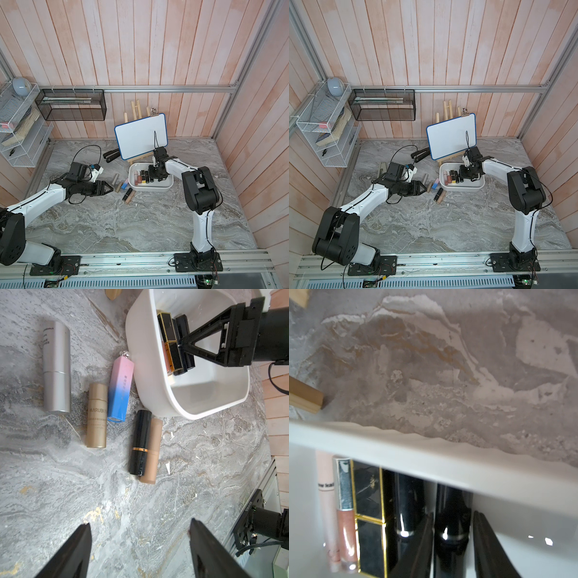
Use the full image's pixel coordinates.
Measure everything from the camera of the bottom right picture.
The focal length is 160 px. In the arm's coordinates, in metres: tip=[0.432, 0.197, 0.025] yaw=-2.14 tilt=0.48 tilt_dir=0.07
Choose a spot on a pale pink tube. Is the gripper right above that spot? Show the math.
Pale pink tube: pixel (325, 489)
Going straight down, the gripper lands at: (463, 524)
Error right in the picture ≈ -0.098 m
Error up in the picture ≈ 0.011 m
Picture right, in the arm's axes = (cos(yaw), sin(yaw)) = (cos(-2.14), sin(-2.14)) = (-0.539, -0.842)
Picture up, in the arm's axes = (-sin(yaw), cos(yaw)) = (0.842, -0.539)
Move = error right * picture right + error up * picture up = -0.098 * (-0.539, -0.842) + 0.011 * (0.842, -0.539) = (0.062, 0.077) m
New position = tip + move = (0.432, 0.197) + (0.062, 0.077) = (0.494, 0.274) m
Length of the move = sqrt(0.062^2 + 0.077^2) = 0.099 m
Lined up (within 0.02 m)? 0.099 >= 0.02, so no
